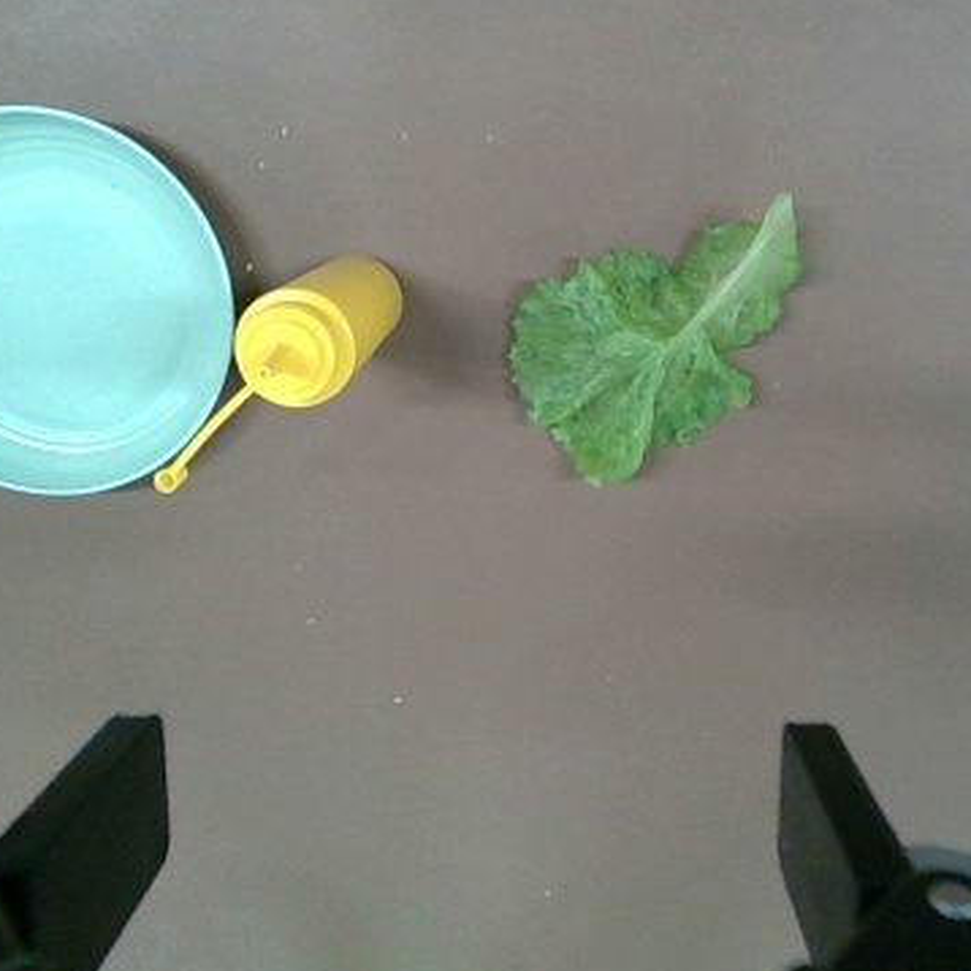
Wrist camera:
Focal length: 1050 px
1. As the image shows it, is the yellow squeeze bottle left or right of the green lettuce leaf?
left
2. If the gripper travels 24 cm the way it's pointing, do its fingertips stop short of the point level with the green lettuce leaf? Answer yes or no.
yes
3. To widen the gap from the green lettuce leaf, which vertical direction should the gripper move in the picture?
down
